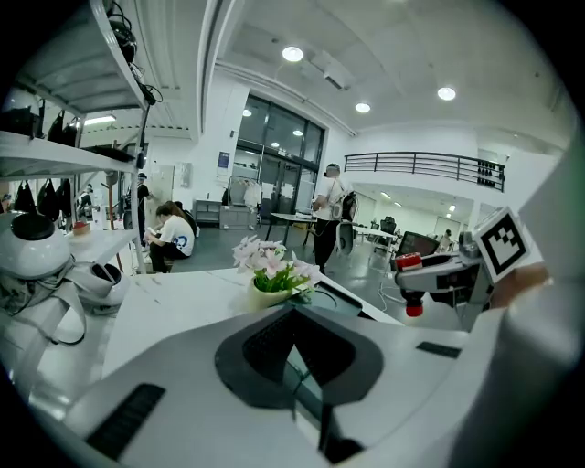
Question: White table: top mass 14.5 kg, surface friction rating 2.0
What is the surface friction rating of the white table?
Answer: The white table's surface friction rating is 2.0.

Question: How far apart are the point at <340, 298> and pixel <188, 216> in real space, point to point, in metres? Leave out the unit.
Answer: 2.99

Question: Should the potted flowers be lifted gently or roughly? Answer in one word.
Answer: Gently

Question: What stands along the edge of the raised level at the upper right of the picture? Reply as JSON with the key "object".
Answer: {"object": "railing"}

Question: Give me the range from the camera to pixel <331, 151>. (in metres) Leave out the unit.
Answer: 5.11

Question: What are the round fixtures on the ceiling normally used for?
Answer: Lighting the room

